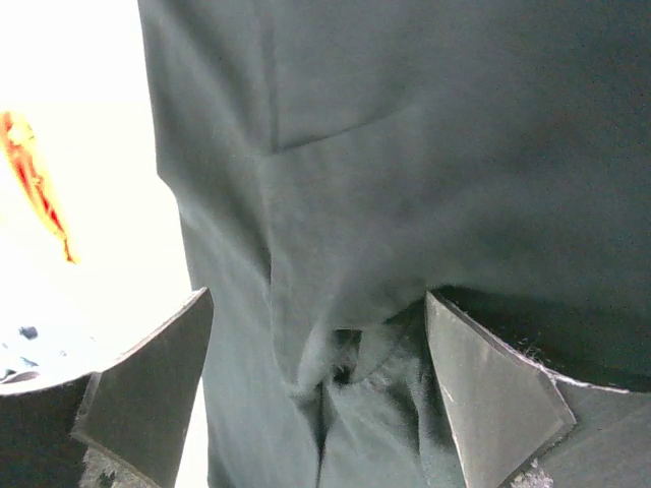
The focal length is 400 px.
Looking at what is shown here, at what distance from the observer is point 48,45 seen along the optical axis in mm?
339

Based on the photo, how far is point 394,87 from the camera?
0.426 feet

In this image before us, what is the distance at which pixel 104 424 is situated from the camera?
7.6 centimetres

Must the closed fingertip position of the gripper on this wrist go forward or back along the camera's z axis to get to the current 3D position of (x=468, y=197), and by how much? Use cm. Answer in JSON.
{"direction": "back", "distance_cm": 2.9}

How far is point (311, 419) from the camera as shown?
22.0cm

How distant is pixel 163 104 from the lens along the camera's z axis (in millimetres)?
221

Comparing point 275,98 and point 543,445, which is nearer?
point 543,445

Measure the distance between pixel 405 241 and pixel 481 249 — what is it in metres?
0.03

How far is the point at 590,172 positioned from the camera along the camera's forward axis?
0.334 ft

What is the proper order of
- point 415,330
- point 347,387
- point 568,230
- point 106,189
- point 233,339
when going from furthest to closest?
point 106,189
point 233,339
point 347,387
point 415,330
point 568,230

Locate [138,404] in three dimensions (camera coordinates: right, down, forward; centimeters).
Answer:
(-4.2, 3.6, 9.0)

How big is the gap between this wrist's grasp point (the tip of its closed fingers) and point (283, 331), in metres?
0.06

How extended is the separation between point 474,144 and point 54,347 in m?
0.65

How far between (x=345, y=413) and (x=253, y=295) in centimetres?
8.3

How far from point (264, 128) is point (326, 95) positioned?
39 millimetres

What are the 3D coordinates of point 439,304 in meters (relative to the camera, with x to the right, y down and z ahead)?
(0.038, 0.020, 0.131)

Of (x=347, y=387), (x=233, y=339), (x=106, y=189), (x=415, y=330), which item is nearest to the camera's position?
(x=415, y=330)

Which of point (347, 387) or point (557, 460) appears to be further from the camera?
point (347, 387)

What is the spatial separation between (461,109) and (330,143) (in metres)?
0.05

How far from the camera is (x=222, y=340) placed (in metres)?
0.28

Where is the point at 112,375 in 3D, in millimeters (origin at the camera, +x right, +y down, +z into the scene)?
(-42, 26, 79)

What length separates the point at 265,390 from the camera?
0.836 ft

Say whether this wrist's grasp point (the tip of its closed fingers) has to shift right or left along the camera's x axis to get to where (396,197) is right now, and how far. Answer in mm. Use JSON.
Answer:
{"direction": "right", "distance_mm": 27}

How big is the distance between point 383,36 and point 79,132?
0.33 m

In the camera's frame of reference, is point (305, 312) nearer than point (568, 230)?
No

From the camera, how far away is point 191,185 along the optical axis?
0.23 meters

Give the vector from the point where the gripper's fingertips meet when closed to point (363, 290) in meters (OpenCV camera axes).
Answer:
(0.017, -0.003, 0.004)
